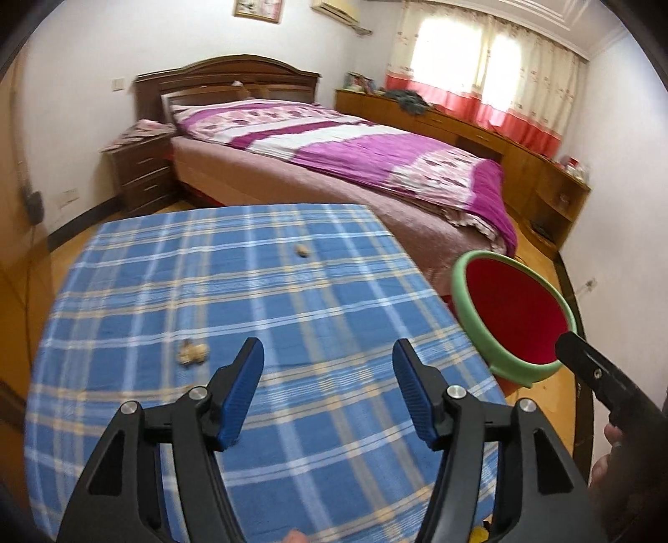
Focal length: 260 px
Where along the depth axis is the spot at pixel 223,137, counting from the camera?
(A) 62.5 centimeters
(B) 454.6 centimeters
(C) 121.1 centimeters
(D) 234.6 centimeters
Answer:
C
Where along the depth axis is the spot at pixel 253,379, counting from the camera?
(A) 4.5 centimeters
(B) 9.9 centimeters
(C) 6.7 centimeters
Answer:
B
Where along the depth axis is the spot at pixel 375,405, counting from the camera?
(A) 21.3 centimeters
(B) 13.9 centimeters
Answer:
A
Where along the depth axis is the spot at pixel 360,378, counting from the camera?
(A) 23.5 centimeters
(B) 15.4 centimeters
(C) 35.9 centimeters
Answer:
A
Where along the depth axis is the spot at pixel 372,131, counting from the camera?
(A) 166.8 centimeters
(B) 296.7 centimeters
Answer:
A
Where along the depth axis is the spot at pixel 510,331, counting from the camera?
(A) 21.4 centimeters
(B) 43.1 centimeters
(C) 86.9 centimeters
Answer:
B
